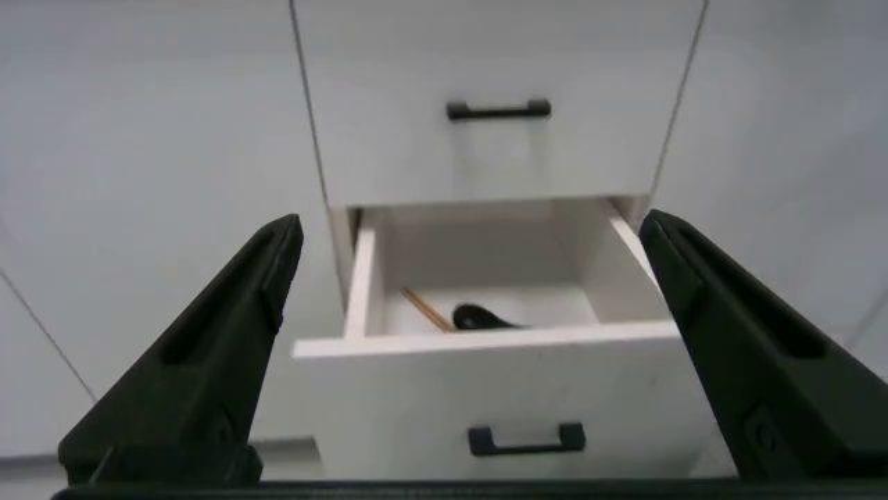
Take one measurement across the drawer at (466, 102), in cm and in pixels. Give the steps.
True span ~ 36.8 cm
Endpoints: (312, 102), (673, 102)
Apparent span = 673 - 312 = 361 px
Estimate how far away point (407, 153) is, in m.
0.474
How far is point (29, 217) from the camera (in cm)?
47.4
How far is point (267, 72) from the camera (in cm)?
41.9
